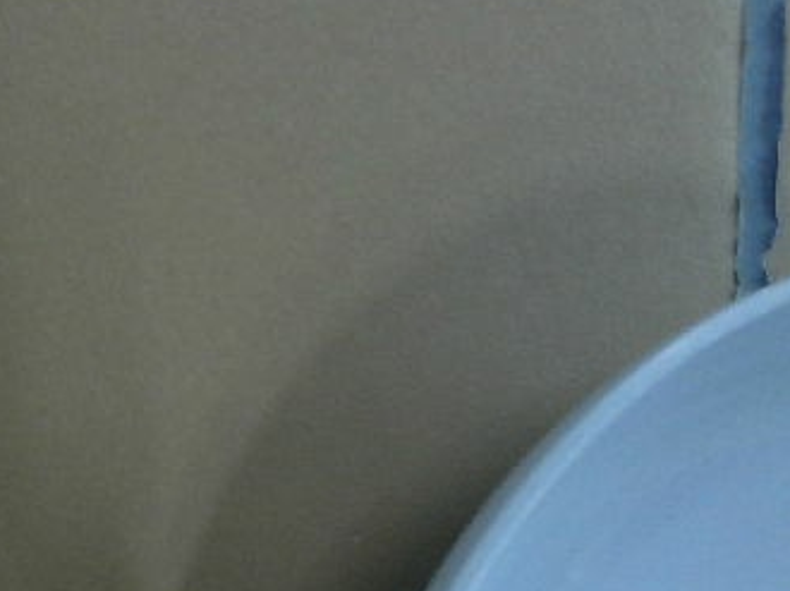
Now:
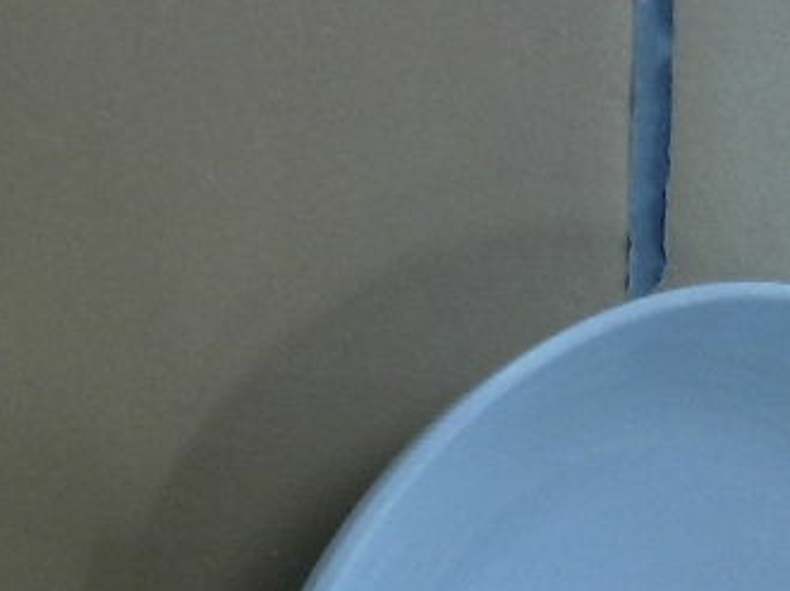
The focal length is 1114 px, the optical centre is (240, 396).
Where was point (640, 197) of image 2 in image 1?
[750, 153]
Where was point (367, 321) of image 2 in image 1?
[456, 287]
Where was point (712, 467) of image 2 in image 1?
out of view
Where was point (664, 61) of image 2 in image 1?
[776, 5]
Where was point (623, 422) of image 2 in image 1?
[736, 398]
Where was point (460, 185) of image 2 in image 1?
[557, 138]
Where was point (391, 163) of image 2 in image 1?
[482, 113]
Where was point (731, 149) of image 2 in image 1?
out of view
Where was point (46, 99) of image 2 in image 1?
[110, 38]
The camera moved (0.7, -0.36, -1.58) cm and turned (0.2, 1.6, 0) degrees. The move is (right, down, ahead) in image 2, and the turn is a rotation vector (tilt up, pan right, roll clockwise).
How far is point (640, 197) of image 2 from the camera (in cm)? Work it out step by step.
Same point in image 1: (750, 153)
Lens distortion: small
With the camera's turn undone = (750, 153) rotated by (-0.2, -1.6, 0) degrees = (712, 160)
Shift in x = 712 − 640 = 72 px
Pixels from centre = 712 − 240 = 472 px
Depth = (focal length × move right − pixels from centre × move ahead) / shift = (1114 × 0.7 − 472 × (-1.58)) / 72 = (779.8 − (-745.76)) / 72 = 1525.56 / 72 = 21.2 cm
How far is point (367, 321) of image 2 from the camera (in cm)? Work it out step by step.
Same point in image 1: (456, 287)
Lens distortion: small
With the camera's turn undone = (456, 287) rotated by (-0.2, -1.6, 0) degrees = (424, 291)
Shift in x = 424 − 367 = 57 px
Pixels from centre = 424 − 240 = 184 px
Depth = (focal length × move right − pixels from centre × move ahead) / shift = (1114 × 0.7 − 184 × (-1.58)) / 57 = (779.8 − (-290.72)) / 57 = 1070.52 / 57 = 18.8 cm
